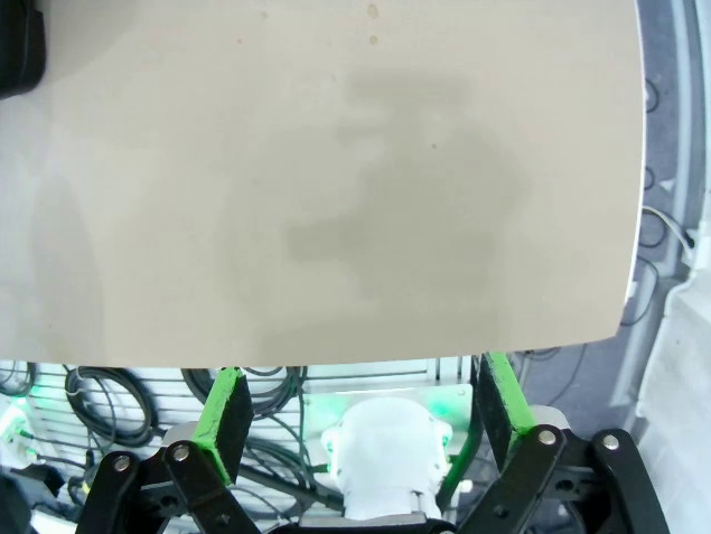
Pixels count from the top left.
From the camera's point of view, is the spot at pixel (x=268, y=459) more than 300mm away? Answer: yes
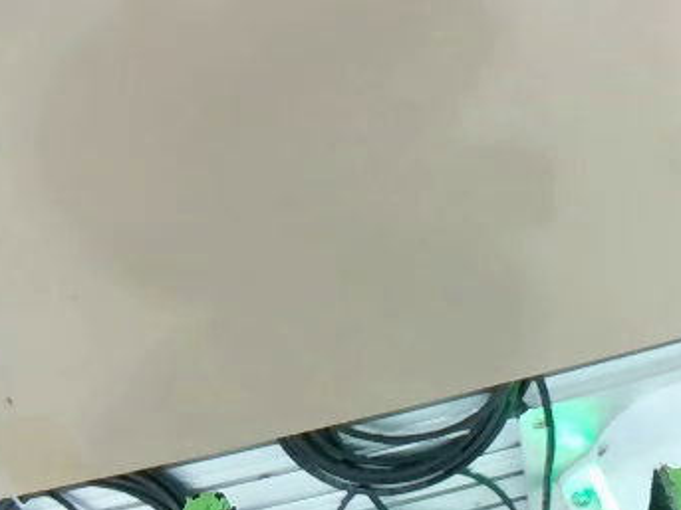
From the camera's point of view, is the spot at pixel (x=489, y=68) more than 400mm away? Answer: no
